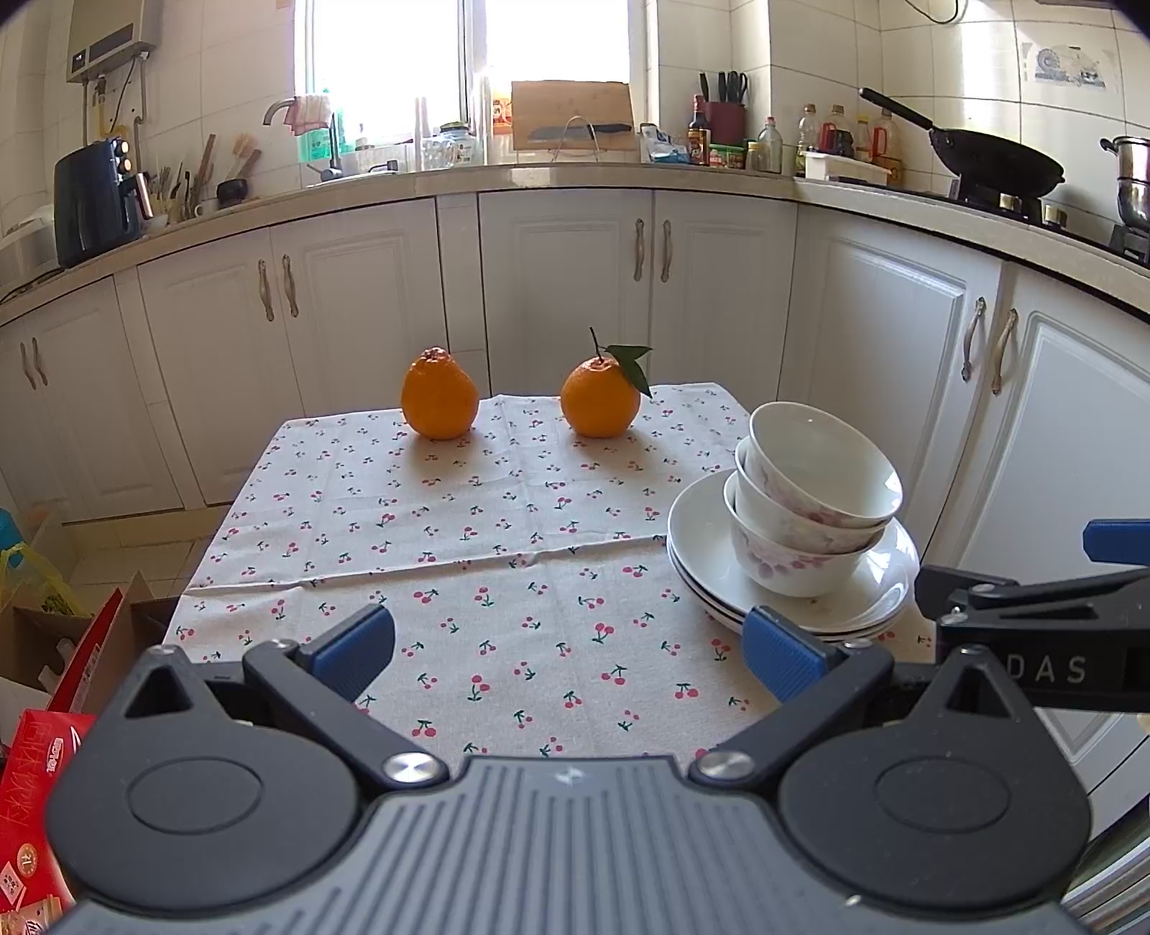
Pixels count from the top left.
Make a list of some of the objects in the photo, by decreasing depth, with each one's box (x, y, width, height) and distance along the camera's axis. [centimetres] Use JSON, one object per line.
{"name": "glass sauce bottle", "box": [687, 94, 24, 72], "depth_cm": 131.0}
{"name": "knife block", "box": [704, 101, 43, 45], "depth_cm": 129.0}
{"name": "wooden cutting board", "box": [512, 81, 126, 70], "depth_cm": 125.7}
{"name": "orange fruit", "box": [560, 356, 80, 82], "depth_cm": 52.7}
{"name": "orange fruit", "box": [401, 347, 78, 93], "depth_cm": 52.3}
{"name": "white plate", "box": [668, 472, 251, 163], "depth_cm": 37.8}
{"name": "white floral bowl", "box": [747, 401, 156, 128], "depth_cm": 33.2}
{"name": "white plate", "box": [668, 541, 218, 103], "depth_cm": 30.2}
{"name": "white floral bowl", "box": [724, 473, 145, 125], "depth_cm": 30.1}
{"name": "white floral bowl", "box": [735, 437, 151, 118], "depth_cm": 29.0}

